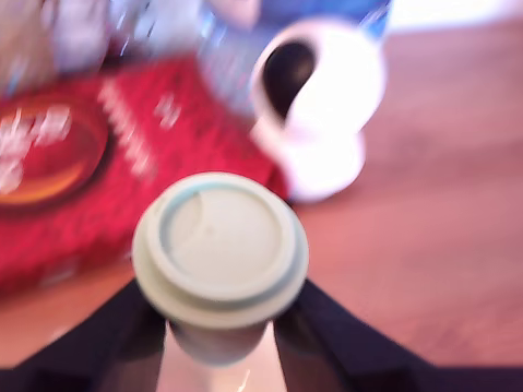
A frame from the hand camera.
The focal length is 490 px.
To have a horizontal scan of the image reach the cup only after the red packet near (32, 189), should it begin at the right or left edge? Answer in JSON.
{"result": "left"}
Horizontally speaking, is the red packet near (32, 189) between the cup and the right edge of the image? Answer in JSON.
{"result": "no"}
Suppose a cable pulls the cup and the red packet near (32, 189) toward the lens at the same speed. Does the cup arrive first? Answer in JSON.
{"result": "yes"}
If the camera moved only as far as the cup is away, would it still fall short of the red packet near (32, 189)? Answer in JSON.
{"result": "yes"}
